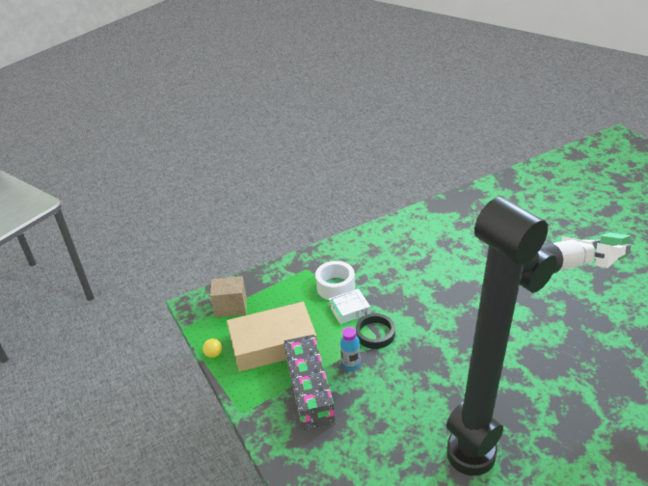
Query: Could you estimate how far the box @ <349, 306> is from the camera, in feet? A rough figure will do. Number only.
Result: 5
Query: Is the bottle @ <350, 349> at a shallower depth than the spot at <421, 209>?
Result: Yes.
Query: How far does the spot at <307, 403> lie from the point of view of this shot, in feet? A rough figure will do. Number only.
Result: 5
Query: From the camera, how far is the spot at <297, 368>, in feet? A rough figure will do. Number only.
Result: 5
